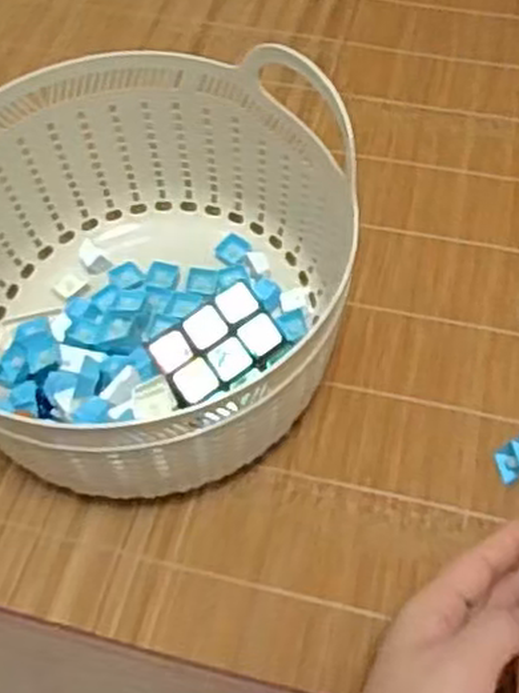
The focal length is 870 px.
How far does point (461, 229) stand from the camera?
0.555m

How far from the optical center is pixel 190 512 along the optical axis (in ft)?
1.580

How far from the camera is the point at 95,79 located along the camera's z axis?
0.496m

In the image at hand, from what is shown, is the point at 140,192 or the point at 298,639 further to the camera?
the point at 140,192

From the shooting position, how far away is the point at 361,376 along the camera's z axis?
509 millimetres

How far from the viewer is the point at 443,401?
0.497 meters

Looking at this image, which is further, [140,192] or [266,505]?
[140,192]

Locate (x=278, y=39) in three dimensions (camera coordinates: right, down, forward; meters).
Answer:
(0.015, -0.246, 0.671)

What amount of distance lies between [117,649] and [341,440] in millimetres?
152

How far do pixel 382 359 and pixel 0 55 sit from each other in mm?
405

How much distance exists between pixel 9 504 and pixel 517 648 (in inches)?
10.62

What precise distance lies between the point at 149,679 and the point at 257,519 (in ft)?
0.291

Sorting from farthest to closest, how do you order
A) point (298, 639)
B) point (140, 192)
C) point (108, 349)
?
point (140, 192)
point (108, 349)
point (298, 639)

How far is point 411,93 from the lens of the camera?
2.043ft

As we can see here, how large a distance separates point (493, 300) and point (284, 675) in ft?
0.787

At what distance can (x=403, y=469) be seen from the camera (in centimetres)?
48.1

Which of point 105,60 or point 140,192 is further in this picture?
point 140,192

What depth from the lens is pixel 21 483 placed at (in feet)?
1.632

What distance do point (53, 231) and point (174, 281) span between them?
0.089 m

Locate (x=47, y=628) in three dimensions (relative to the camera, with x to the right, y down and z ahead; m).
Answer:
(-0.104, 0.135, 0.461)

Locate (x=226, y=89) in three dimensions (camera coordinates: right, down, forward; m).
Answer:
(-0.019, -0.146, 0.483)

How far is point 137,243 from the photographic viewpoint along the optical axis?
562 millimetres

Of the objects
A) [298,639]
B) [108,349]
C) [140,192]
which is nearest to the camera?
[298,639]
